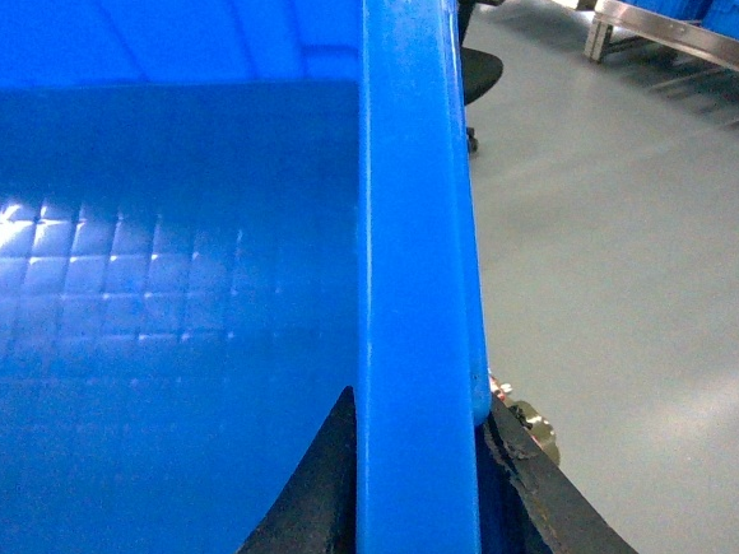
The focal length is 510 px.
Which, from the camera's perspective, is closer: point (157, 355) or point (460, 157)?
point (460, 157)

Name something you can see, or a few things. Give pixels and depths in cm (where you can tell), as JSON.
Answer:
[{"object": "box", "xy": [142, 350], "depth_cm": 23.5}, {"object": "metal rack", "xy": [663, 28]}]

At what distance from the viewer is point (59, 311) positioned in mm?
246

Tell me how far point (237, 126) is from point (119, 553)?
0.687 feet

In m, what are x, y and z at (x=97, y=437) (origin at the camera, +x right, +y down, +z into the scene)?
(-0.119, 0.070, 0.221)

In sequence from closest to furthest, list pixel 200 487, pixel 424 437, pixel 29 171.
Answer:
pixel 424 437, pixel 200 487, pixel 29 171

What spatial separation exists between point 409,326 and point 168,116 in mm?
256

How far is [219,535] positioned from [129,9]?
9.43 inches

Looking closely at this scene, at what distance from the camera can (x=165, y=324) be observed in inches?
9.41

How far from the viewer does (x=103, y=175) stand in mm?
273

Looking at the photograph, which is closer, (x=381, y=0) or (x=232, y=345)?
(x=381, y=0)

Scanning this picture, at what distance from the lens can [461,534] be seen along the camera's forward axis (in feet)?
0.209

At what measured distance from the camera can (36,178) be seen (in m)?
0.275

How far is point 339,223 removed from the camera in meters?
0.254

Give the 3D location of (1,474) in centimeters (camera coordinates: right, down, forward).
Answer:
(-16.1, 8.7, 22.1)

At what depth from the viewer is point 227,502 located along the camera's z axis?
20.6 centimetres

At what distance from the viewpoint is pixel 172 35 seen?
0.834ft

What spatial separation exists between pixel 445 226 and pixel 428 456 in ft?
0.108
